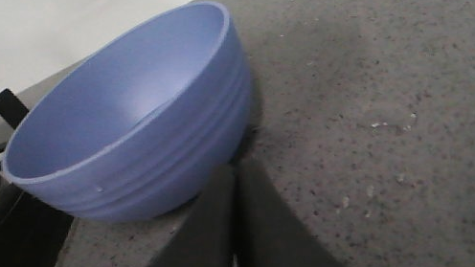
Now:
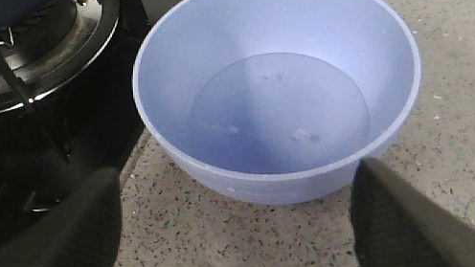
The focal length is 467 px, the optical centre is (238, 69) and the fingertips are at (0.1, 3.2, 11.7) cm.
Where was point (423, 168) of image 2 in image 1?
[313, 115]
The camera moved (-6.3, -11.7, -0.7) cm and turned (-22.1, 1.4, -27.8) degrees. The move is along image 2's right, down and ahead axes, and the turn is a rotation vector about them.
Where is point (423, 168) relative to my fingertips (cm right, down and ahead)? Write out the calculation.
In image 1: (313, 115)
Lens distortion: small
With the camera's turn undone = (313, 115) rotated by (22.1, -1.4, 27.8) degrees = (316, -33)
Shift in y = -33 − 168 = -201 px
Pixels from centre = -33 − 69 = -102 px
Depth = (focal length × move down − pixels from centre × move ahead) ÷ shift = (467 × (-11.7) − (-102) × (-0.7)) ÷ (-201) = (-5463.9 − 71.4) ÷ (-201) = -5535.3 ÷ (-201) = 27.5 cm
Right of the camera = (x − centre x) × depth ÷ focal length = (423 − 238) × 27.5 ÷ 467 = 10.9 cm
Down from the camera = (y − centre y) × depth ÷ focal length = (168 − 69) × 27.5 ÷ 467 = 5.8 cm
From the fingertips = (right, down, depth) − fingertips = (10.9, 5.8, 27.5) − (0.1, 3.2, 11.7) = (10.8, 2.6, 15.8) cm
Would the fingertips close on that exact spot? no
